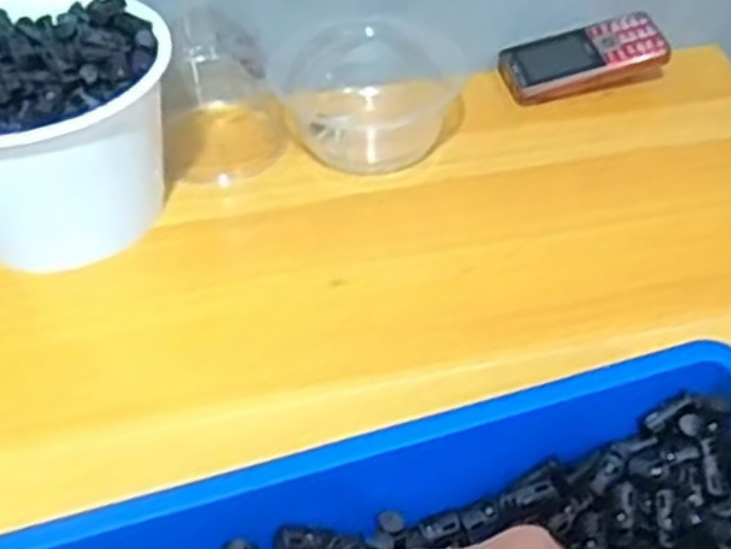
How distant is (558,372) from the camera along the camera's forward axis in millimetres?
518

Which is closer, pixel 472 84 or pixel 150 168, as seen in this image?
pixel 150 168

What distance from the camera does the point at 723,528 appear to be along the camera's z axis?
0.390 metres

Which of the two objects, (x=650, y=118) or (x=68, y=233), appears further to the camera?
(x=650, y=118)

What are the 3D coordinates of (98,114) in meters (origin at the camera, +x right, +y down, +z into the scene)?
(-0.147, -0.090, 0.535)

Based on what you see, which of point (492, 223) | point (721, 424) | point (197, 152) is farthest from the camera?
point (197, 152)

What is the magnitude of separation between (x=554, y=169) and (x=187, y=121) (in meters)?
0.274

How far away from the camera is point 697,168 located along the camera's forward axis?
2.085 feet

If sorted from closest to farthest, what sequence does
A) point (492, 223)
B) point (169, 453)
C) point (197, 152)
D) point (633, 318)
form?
point (169, 453), point (633, 318), point (492, 223), point (197, 152)

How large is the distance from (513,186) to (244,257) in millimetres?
187

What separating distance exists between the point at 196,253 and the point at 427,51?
246 millimetres

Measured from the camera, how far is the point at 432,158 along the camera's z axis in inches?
25.86

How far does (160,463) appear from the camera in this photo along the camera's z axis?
483 mm

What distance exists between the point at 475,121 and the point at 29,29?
0.310 metres

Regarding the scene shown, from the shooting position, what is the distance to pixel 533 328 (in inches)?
21.50

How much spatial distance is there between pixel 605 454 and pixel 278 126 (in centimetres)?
37.5

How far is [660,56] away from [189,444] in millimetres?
461

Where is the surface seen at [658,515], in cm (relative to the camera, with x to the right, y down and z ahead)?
(13.5, 11.1, 41.2)

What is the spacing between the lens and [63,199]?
566 mm

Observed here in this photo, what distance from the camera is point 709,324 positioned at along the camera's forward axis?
0.528 m

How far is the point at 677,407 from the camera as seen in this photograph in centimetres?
42.8

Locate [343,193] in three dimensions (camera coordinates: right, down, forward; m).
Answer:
(-0.014, -0.055, 0.632)

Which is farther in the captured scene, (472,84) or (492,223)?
(472,84)
